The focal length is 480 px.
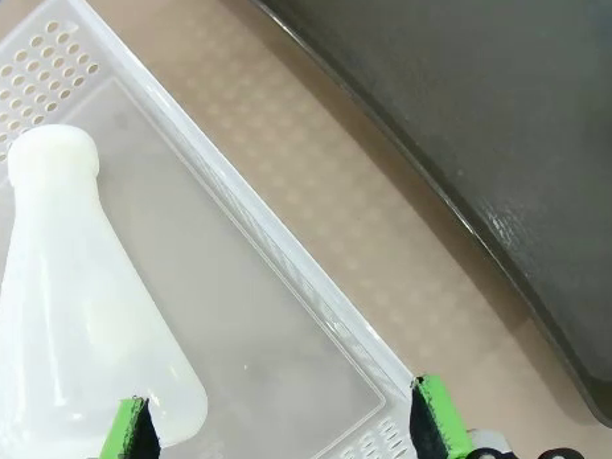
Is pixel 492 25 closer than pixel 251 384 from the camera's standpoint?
No

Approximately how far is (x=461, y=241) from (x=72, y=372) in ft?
0.659

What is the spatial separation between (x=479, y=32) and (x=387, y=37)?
5.9 centimetres

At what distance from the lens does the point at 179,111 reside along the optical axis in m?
0.189

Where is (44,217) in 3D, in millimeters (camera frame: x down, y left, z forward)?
(-7, 124, 204)

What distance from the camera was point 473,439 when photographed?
100 millimetres

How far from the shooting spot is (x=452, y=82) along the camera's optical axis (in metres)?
0.262

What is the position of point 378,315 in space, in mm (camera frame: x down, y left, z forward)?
(44, -38, 245)

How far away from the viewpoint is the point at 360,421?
235 millimetres

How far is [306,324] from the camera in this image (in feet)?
0.807

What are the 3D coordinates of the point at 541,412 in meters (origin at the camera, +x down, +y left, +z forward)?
(0.097, -0.132, 0.230)

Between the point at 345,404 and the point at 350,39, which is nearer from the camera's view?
the point at 345,404

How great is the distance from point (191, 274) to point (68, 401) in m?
0.107

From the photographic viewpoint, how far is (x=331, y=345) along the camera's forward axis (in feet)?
0.799

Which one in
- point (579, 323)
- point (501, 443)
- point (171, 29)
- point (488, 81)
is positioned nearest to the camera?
point (501, 443)

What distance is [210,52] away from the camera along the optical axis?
0.917 feet

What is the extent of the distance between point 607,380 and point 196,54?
31.2 centimetres

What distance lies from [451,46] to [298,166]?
11.9 cm

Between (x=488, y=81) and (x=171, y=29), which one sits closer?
(x=488, y=81)

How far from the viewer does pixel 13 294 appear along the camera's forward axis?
18.0 centimetres

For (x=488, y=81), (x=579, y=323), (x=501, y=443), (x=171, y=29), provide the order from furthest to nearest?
(x=171, y=29), (x=488, y=81), (x=579, y=323), (x=501, y=443)

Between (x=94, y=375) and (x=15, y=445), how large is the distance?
0.044 meters

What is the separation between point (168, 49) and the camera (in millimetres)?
283
